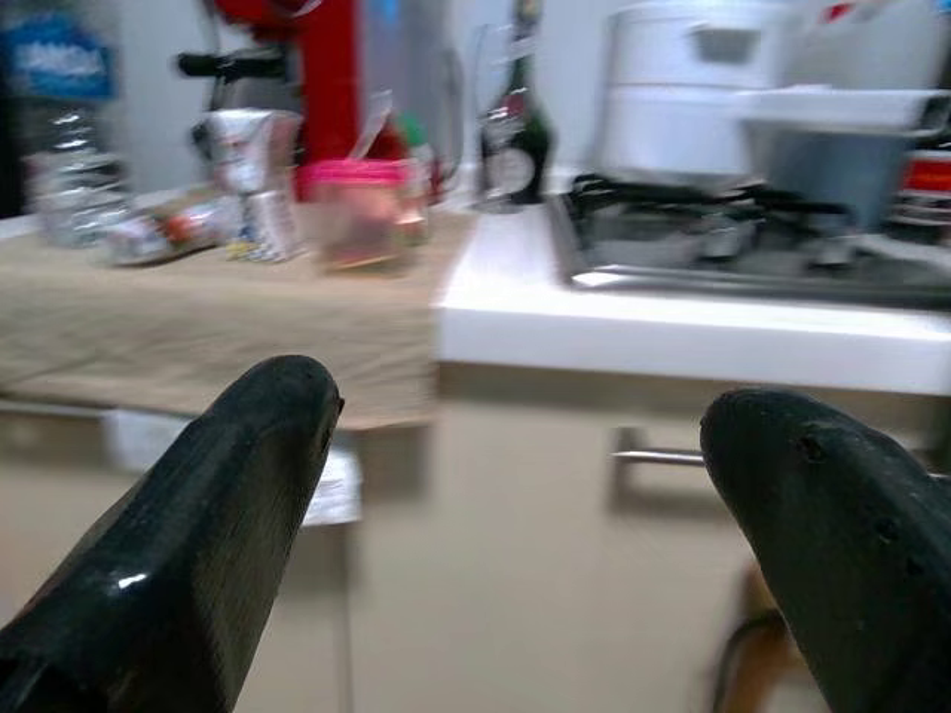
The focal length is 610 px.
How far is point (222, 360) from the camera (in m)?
0.352
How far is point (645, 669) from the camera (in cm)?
44.4
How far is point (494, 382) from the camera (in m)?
0.368
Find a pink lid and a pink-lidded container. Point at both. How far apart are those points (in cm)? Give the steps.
Pink lid: at (348, 171), depth ≈ 35.2 cm
Pink-lidded container: at (358, 201), depth ≈ 35.9 cm
Difference across the image ≈ 1.6 cm
Depth difference = 35.9 − 35.2 = 0.7 cm
Total distance = √(difference across the image² + depth difference²) = √(1.6² + 0.7²) = 1.7 cm
